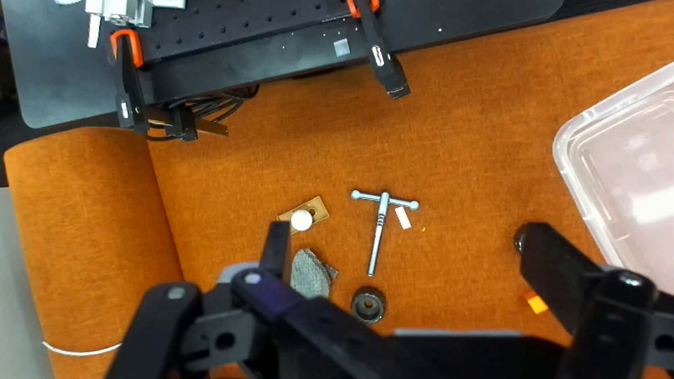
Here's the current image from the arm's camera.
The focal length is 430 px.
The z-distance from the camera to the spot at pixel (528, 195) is 0.685 m.
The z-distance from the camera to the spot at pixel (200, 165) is 0.781 m.
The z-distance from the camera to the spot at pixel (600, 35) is 0.645 m.
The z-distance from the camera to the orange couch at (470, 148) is 0.694 m.
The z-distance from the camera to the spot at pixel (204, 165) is 0.779 m.
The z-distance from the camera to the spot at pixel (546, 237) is 0.146 m.
